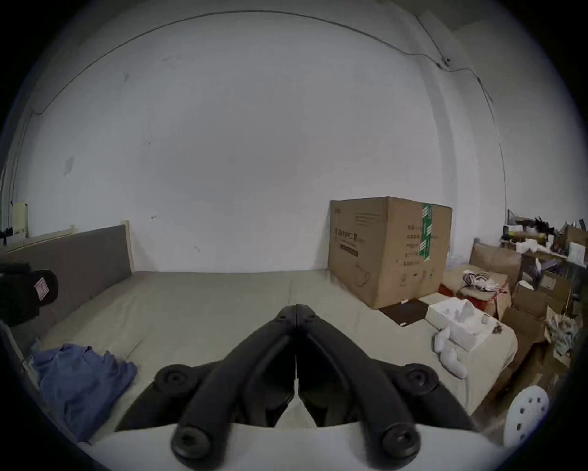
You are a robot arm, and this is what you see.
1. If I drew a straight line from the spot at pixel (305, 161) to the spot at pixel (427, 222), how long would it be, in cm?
83.7 centimeters
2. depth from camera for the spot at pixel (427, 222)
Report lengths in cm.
67.2 centimeters
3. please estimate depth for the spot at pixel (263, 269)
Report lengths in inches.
45.9 inches
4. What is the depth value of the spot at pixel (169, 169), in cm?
93.3 centimeters
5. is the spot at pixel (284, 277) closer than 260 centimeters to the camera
yep
